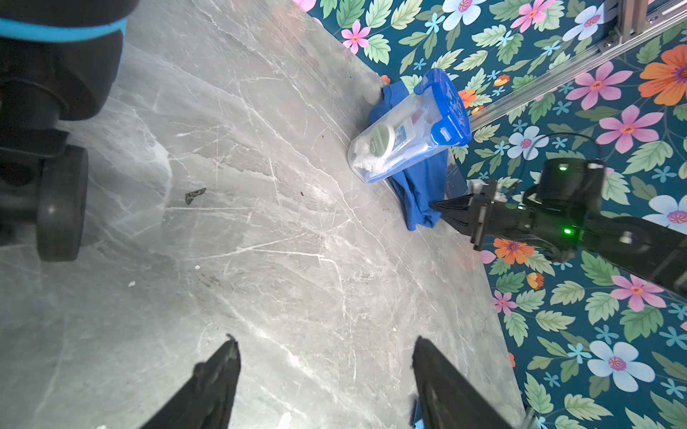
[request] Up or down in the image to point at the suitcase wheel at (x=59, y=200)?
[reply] up
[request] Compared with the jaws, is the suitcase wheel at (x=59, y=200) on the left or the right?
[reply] left
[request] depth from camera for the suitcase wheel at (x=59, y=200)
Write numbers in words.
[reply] four inches
